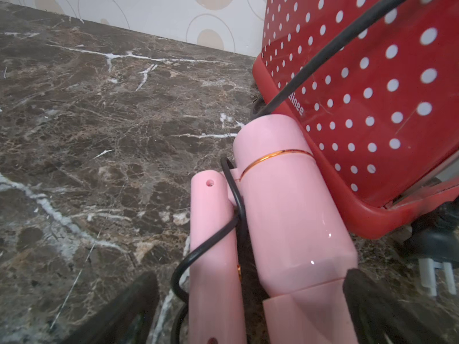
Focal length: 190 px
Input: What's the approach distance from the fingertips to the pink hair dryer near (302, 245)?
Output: Around 0.9 inches
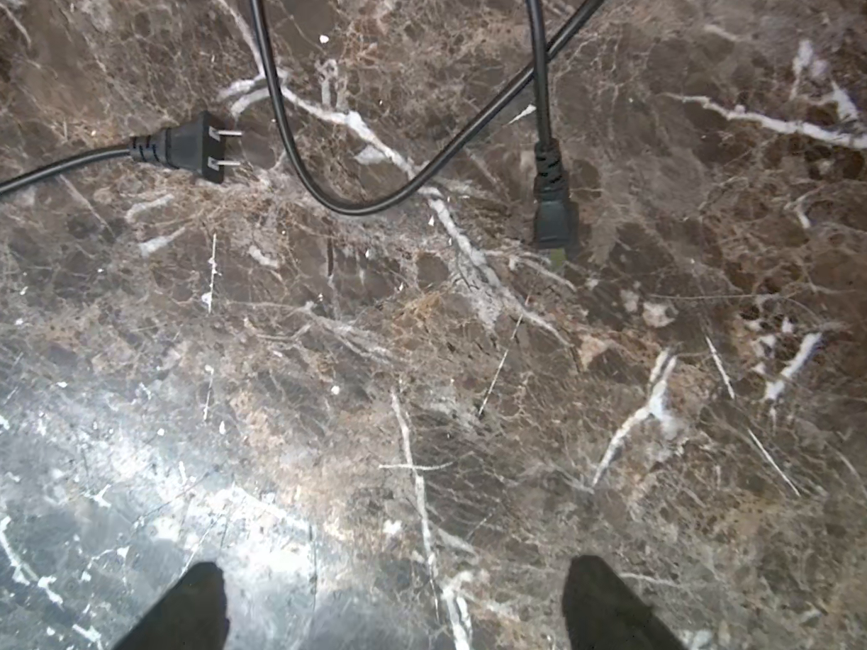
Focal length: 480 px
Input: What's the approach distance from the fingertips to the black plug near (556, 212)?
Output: Around 6.2 inches
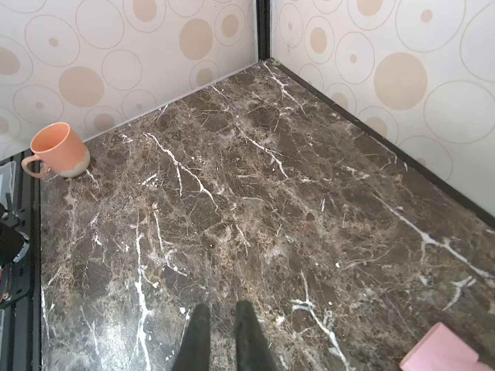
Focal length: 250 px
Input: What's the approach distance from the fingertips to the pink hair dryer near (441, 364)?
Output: Around 3.8 inches
